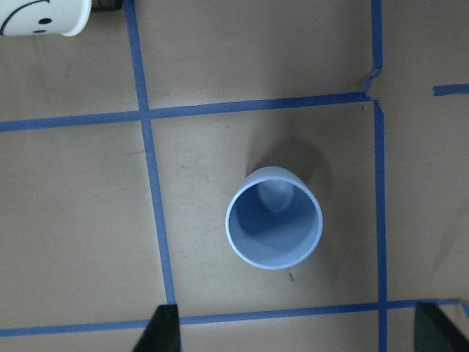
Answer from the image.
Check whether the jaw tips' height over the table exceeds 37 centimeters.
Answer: no
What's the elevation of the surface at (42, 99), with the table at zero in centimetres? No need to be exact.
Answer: 0 centimeters
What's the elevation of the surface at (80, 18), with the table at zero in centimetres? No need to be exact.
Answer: 9 centimeters
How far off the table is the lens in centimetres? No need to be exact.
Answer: 40 centimeters
